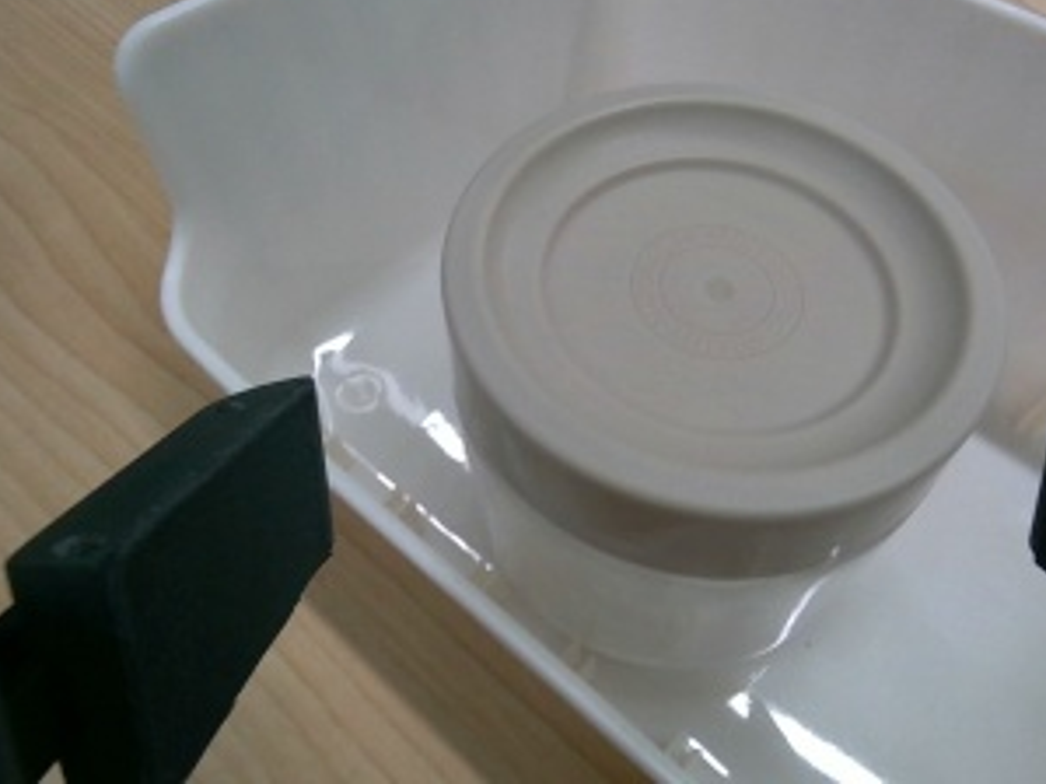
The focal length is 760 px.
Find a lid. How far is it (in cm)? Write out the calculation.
Position in the image: (722, 285)
Opposite edges: (449, 309), (998, 309)
Size in pixels = 998 − 449 = 549 px
Real size ≈ 7.3 cm
Depth = focal length × real size / size in pixels = 760 × 7.3 / 549 = 10.1 cm
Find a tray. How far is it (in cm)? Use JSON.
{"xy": [330, 82], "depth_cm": 16.3}
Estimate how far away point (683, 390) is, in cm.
9.8
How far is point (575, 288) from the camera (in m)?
0.107
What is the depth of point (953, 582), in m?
0.172
